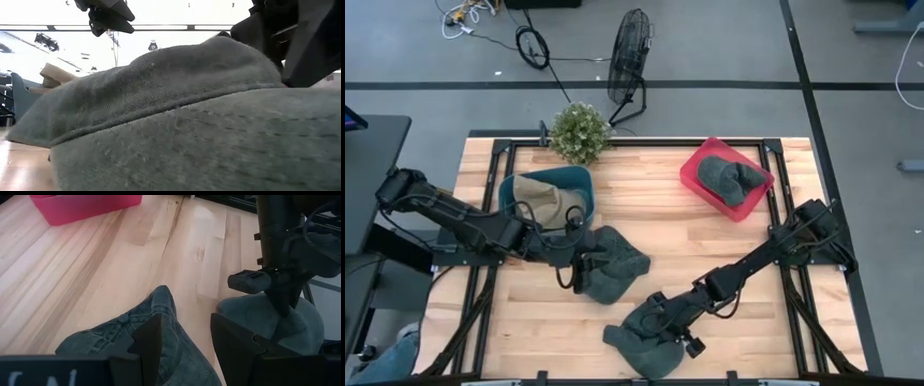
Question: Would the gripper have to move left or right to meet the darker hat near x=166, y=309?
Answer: left

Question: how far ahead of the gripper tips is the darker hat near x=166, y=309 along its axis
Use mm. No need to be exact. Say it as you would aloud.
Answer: one hundred thirty-two millimetres

